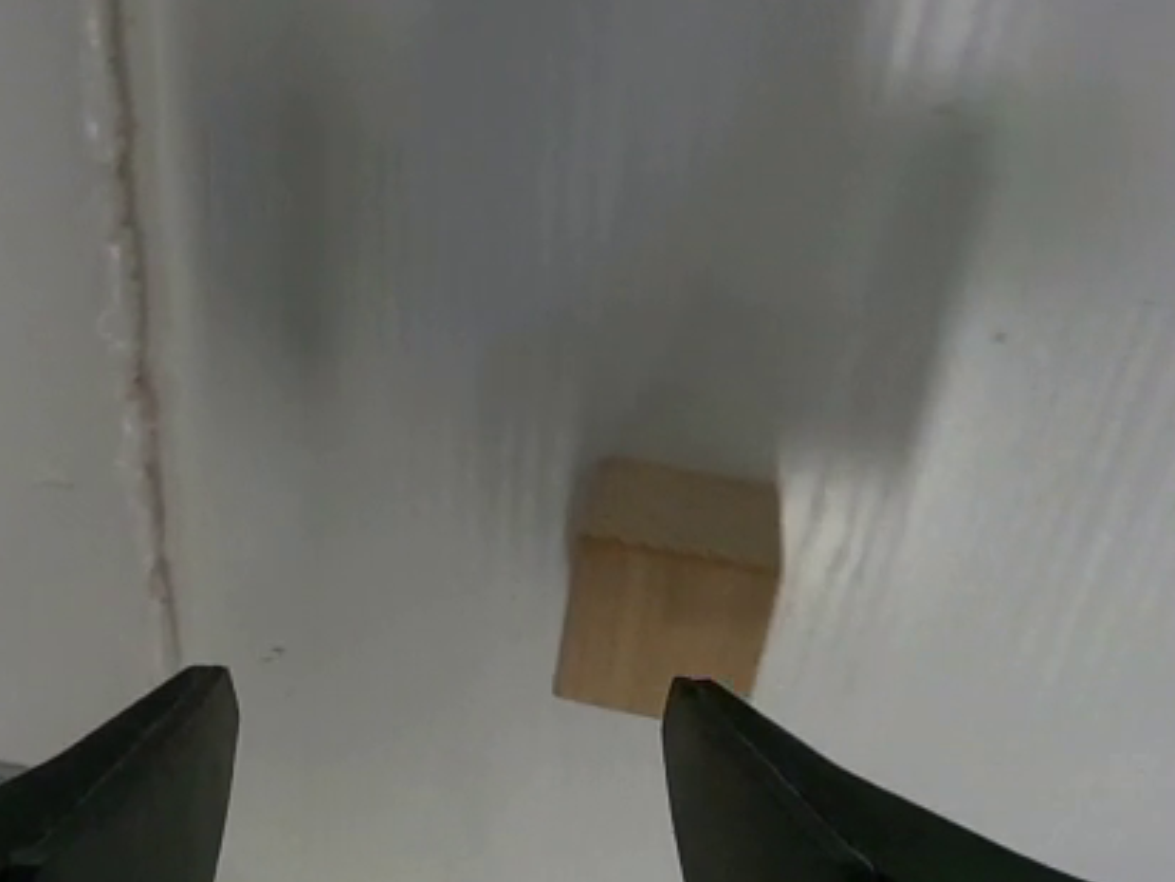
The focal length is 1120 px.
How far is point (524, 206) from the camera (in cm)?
16.6
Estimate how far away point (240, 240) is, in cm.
17.9
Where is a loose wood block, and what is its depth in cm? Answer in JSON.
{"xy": [667, 587], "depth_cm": 15.9}
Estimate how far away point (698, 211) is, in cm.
16.1
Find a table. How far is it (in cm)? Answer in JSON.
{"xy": [379, 285], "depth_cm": 17.7}
